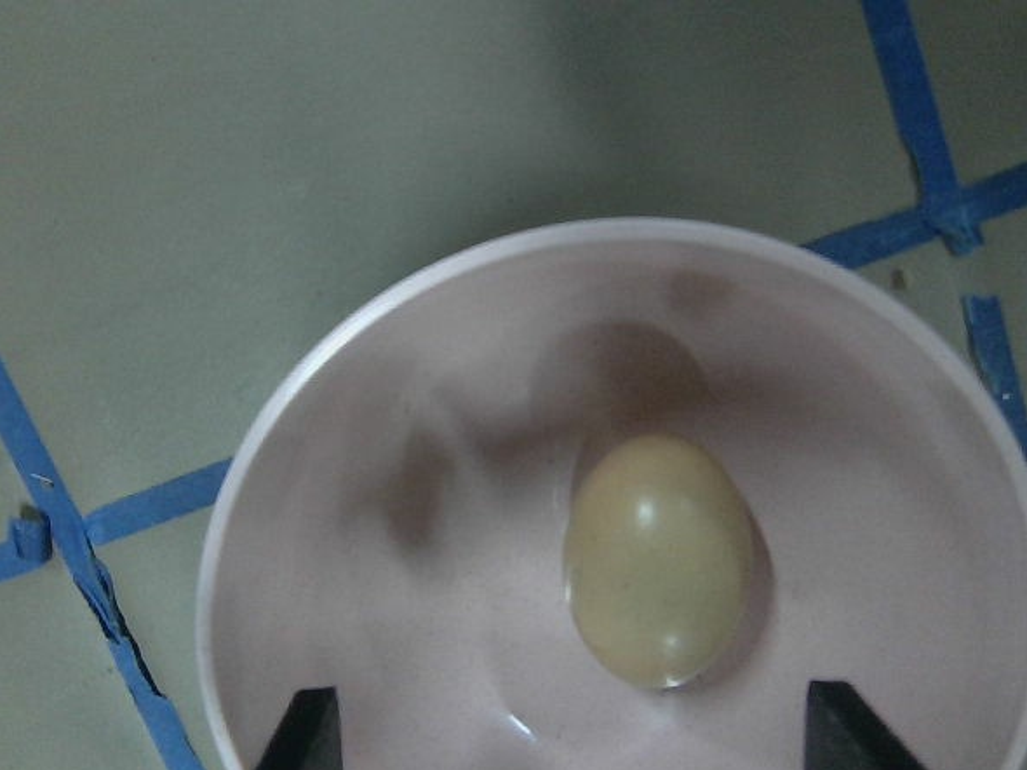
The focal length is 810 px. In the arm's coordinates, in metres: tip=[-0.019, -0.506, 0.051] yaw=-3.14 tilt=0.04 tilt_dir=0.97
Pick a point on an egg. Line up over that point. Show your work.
Egg: pixel (660, 549)
Where the gripper would land: (558, 618)
Offset right in the picture ≈ 0.021 m
Offset up in the picture ≈ 0.029 m
Picture right, in the arm's axes = (cos(yaw), sin(yaw)) = (cos(-3.14), sin(-3.14)) = (-1.000, -0.002)
Picture up, in the arm's axes = (-sin(yaw), cos(yaw)) = (0.002, -1.000)
Move = offset right · picture right + offset up · picture up = 0.021 · (-1.000, -0.002) + 0.029 · (0.002, -1.000) = (-0.021, -0.029) m
Goal = tip + move = (-0.019, -0.506) + (-0.021, -0.029) = (-0.040, -0.535) m
Length of the move = √((-0.021)² + (-0.029)²) = 0.036 m
Already lined up (within 0.02 m)? 0.036 ≥ 0.02, so no
